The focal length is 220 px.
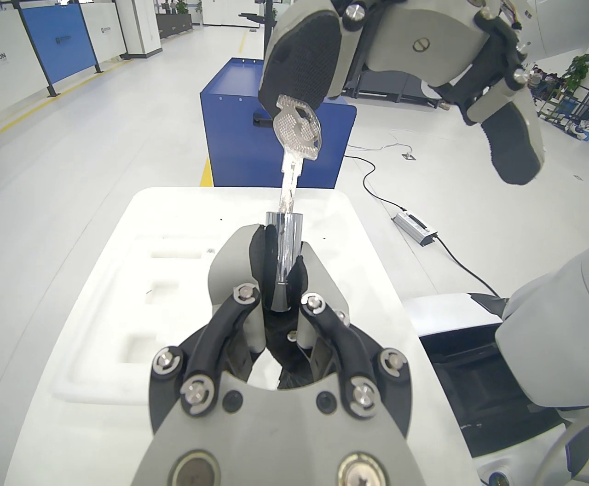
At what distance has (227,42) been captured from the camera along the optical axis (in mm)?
5134

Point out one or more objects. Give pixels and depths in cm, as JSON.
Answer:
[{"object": "lock", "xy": [287, 227], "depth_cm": 10.9}, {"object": "key", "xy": [297, 131], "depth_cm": 12.0}]

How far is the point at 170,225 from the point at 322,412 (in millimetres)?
541

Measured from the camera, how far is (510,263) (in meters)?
1.40

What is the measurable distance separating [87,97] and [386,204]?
4158 mm

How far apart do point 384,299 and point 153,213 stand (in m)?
0.56

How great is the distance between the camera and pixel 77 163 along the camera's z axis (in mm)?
1728

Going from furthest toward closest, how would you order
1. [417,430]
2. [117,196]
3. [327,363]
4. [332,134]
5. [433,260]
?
[117,196] > [433,260] > [332,134] > [417,430] > [327,363]

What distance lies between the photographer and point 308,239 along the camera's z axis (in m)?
0.52

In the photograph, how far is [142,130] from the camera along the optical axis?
2.21 m

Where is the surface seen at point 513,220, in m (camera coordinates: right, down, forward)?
(1.966, -0.222, 1.741)

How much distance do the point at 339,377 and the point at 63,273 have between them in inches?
59.01

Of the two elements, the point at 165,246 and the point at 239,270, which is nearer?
the point at 239,270

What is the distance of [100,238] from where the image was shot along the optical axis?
1224mm

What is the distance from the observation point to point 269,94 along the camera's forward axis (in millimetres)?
118

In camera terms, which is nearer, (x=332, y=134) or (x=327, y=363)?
(x=327, y=363)

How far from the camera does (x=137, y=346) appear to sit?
12.00 inches

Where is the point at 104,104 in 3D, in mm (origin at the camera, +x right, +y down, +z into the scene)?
(-2295, -1833, 2662)
